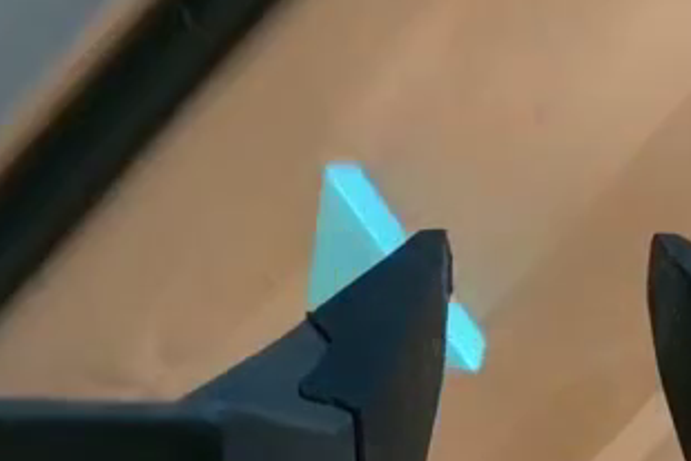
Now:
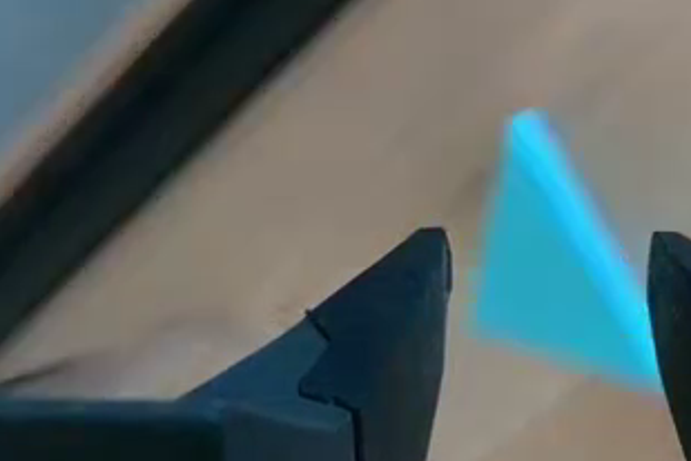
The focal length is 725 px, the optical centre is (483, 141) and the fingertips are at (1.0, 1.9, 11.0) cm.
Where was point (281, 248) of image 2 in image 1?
[159, 299]
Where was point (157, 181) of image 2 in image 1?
[49, 248]
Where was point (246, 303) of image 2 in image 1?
[132, 351]
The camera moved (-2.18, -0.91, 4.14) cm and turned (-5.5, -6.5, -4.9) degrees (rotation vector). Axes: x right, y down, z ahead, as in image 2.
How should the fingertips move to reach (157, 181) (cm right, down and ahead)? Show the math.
Same point in image 1: (49, 248)
Lens distortion: small
Corrected for the turn = (49, 248) rotated by (5.5, 6.5, 4.9) degrees = (152, 142)
Parallax in y = 142 - 181 = -39 px
Pixels from centre = 142 - 141 = 1 px
Depth = (focal length · move down - pixels from centre · move ahead) / parallax = (725 · (-0.91) - 1 · 4.14) / (-39) = (-659.75 - 4.14) / (-39) = -663.89 / (-39) = 17.0 cm
Right of the camera = (x - centre x) · depth / focal length = (157 - 483) · 17.0 / 725 = -7.6 cm
Down from the camera = (y - centre y) · depth / focal length = (181 - 141) · 17.0 / 725 = 0.9 cm
From the fingertips = (right, down, depth) - fingertips = (-7.6, 0.9, 17.0) - (1.0, 1.9, 11.0) = (-8.6, -1.0, 6.0) cm
Between the fingers? no
